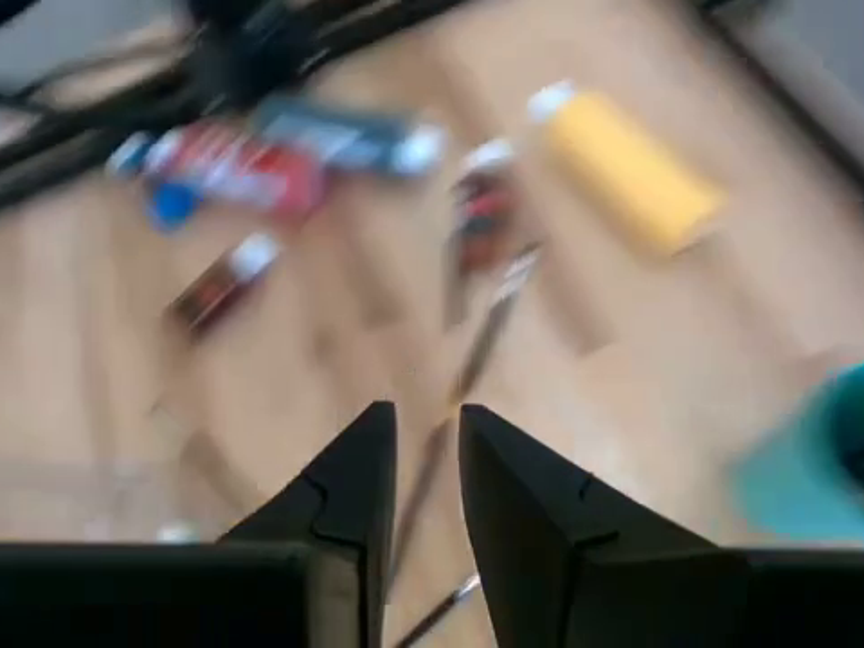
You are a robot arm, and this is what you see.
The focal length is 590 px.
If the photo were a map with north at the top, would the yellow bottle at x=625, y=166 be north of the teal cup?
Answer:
yes
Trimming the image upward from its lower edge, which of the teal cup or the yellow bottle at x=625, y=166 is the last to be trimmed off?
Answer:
the yellow bottle
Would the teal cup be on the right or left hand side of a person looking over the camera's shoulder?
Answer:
right
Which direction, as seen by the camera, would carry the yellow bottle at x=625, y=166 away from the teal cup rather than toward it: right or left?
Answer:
left
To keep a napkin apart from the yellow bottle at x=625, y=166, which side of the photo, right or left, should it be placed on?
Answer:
left
